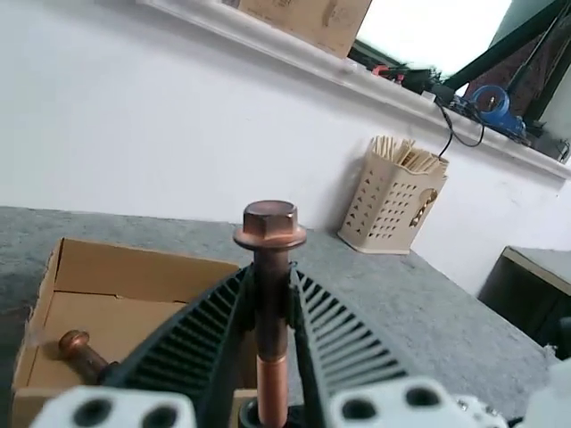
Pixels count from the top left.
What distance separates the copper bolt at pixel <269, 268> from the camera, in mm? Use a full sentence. Looking through the camera, the copper bolt at pixel <269, 268> is about 120 mm away.
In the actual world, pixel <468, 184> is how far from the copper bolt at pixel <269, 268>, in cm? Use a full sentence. The segment joining pixel <468, 184> and the copper bolt at pixel <269, 268> has a length of 84.8 cm.
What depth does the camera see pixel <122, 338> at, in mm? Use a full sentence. In this image, the depth of pixel <122, 338> is roughly 311 mm.
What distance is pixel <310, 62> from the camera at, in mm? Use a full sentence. From where the picture was taken, pixel <310, 62> is about 502 mm away.
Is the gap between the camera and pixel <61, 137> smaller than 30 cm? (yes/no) no
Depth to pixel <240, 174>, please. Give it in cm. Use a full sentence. Pixel <240, 174> appears at a camera distance of 54.9 cm.
